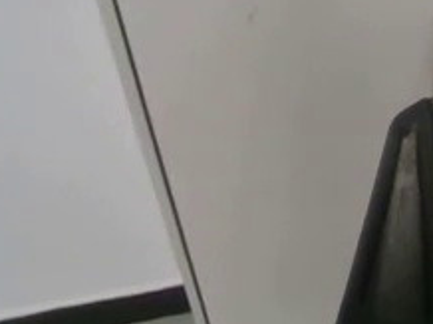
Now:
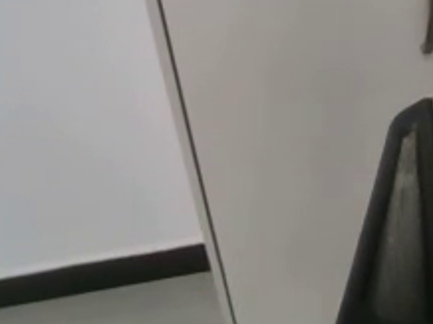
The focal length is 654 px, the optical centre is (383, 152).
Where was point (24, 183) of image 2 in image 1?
[0, 228]
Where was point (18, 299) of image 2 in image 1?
out of view
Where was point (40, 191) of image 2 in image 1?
[17, 235]
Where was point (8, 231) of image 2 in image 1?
out of view
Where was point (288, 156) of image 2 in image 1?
[282, 218]
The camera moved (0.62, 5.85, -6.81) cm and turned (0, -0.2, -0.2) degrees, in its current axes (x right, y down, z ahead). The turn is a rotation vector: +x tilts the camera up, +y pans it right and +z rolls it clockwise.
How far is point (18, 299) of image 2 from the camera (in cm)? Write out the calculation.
In image 1: out of view, so can't triangulate
Depth ≈ 115.9 cm
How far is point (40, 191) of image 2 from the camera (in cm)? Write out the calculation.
In image 1: (17, 235)
Lens distortion: small
Without the rotation = (17, 235) rotated by (0, 0.2, 0.2) degrees = (20, 234)
Shift in y = 234 − 191 = 43 px
Pixels from centre = 234 − 152 = 82 px
Depth = (focal length × move down − pixels from centre × move ahead) / shift = (654 × 5.85 − 82 × (-6.81)) / 43 = (3825.9 − (-558.42)) / 43 = 4384.32 / 43 = 102.0 cm
